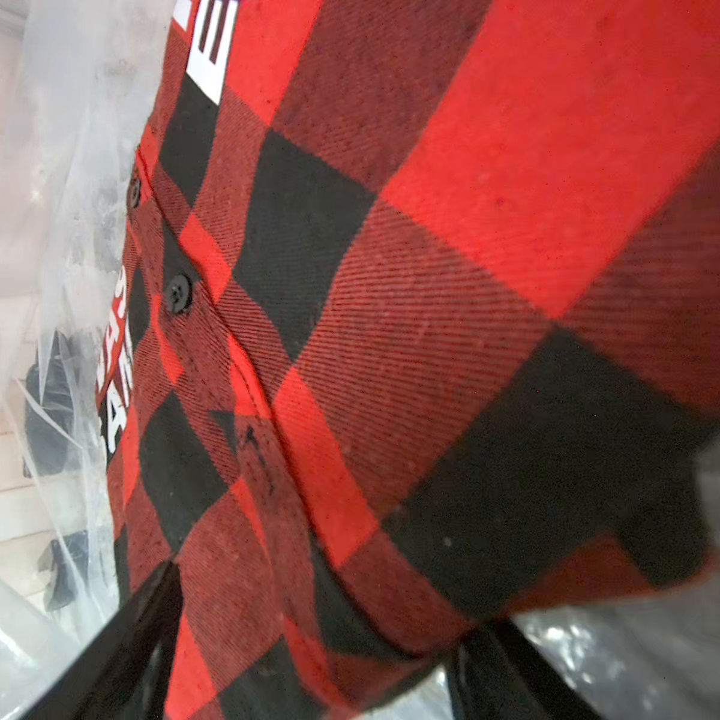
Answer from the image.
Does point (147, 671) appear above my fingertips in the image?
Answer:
no
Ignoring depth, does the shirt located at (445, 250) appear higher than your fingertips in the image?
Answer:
yes
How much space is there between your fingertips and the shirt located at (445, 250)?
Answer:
0.08 m
